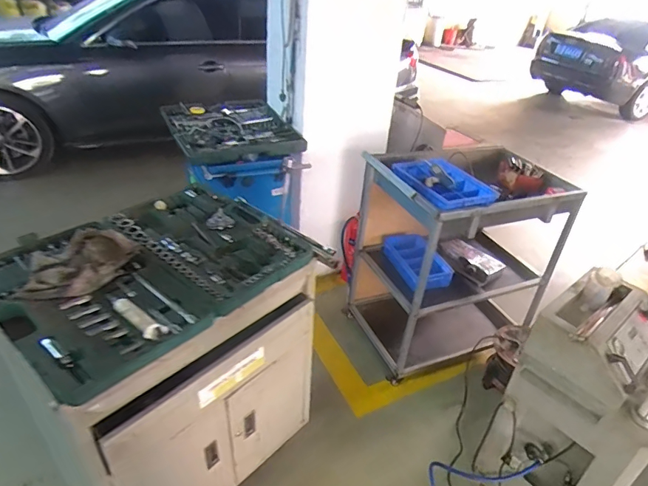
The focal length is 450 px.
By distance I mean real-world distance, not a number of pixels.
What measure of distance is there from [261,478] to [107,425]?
932 mm

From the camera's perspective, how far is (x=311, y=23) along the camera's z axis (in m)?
2.18

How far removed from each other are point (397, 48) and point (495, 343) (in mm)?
1708

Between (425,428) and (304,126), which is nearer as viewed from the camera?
(425,428)

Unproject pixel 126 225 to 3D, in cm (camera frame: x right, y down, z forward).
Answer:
(-57.9, -5.2, 138.1)

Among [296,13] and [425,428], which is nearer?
[425,428]

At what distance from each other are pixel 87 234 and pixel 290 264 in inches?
20.57

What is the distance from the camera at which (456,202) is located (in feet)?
5.50

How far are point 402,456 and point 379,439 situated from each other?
0.12 meters

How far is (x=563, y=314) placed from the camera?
131.9 cm

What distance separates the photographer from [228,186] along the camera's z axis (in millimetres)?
2102

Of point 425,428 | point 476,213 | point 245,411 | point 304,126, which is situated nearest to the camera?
point 245,411

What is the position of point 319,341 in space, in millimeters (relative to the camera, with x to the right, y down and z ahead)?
(-19, 495, 2266)

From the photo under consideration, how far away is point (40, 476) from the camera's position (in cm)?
173.5

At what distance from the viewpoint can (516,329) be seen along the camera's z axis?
7.582 ft

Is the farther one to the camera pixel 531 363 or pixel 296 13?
pixel 296 13

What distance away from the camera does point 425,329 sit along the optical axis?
2.39 m

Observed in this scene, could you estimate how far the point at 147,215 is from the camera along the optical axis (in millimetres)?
1464

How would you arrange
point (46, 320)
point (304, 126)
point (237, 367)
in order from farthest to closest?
point (304, 126), point (237, 367), point (46, 320)

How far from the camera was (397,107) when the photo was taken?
2.68m

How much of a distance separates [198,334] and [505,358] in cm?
165.0

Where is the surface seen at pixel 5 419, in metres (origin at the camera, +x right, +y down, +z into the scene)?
(-1.192, 0.663, 1.797)

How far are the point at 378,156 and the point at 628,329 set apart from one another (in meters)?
1.36
